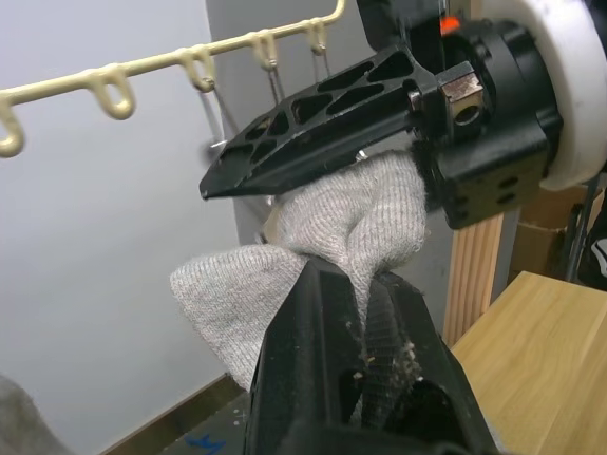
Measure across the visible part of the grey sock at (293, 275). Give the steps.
Real size ≈ 6.8 cm
Opposite edges: (197, 332), (425, 199)
Apparent size = √((425 - 197)² + (332 - 199)²) = 264 px
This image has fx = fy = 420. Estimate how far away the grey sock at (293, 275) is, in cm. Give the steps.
Distance from the camera = focal length × real size / apparent size = 420 × 6.8 / 264 = 10.8 cm
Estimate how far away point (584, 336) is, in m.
0.37
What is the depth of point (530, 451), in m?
0.30
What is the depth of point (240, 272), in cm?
10.6
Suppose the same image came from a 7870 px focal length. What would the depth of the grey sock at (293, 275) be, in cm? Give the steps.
Distance from the camera = focal length × real size / apparent size = 7870 × 6.8 / 264 = 202.7 cm
